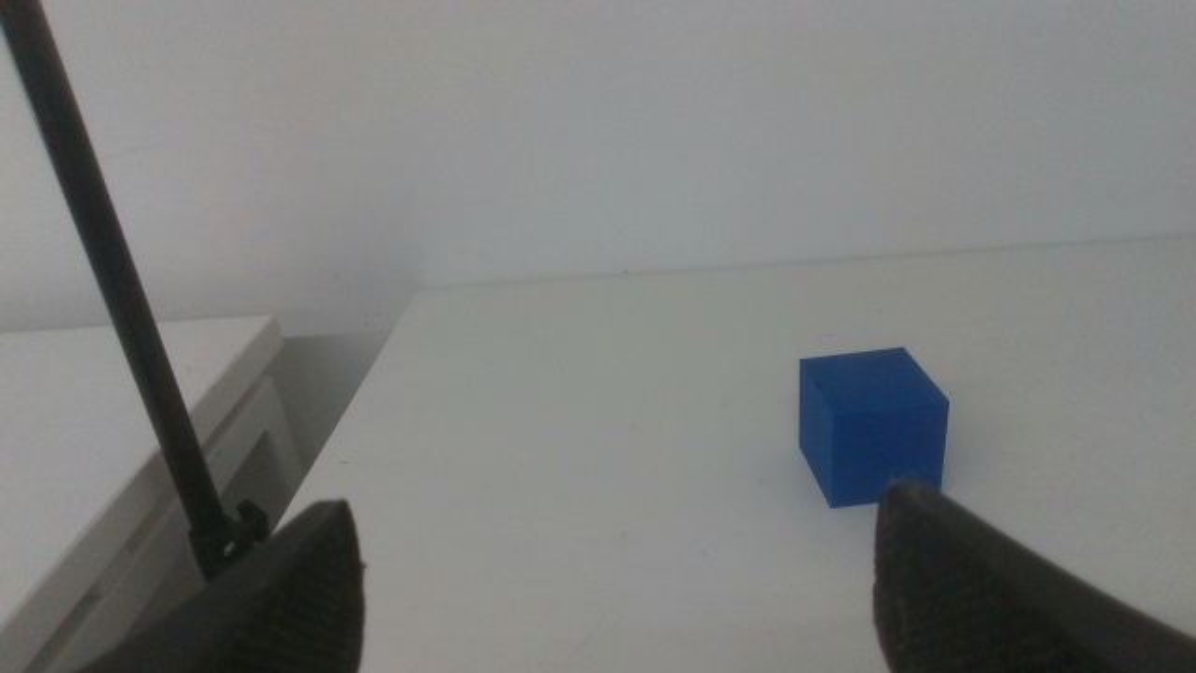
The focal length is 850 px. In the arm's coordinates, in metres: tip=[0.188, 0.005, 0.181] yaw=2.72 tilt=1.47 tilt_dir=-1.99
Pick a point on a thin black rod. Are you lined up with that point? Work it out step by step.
Thin black rod: pixel (122, 298)
Where the gripper would land, going straight down: below the image
Error right in the image ~ -0.249 m
Error up in the image ~ 0.303 m
Image right, in the arm's axes = (cos(yaw), sin(yaw)) = (cos(2.72), sin(2.72)) = (-0.912, 0.409)
Image up, in the arm's axes = (-sin(yaw), cos(yaw)) = (-0.409, -0.912)
Move = error right * image right + error up * image up = -0.249 * (-0.912, 0.409) + 0.303 * (-0.409, -0.912) = (0.103, -0.378) m
New position = tip + move = (0.188, 0.005) + (0.103, -0.378) = (0.291, -0.373) m
Distance to move = sqrt(0.103**2 + (-0.378)**2) = 0.392 m
Lined up (within 0.02 m)? 0.392 >= 0.02, so no
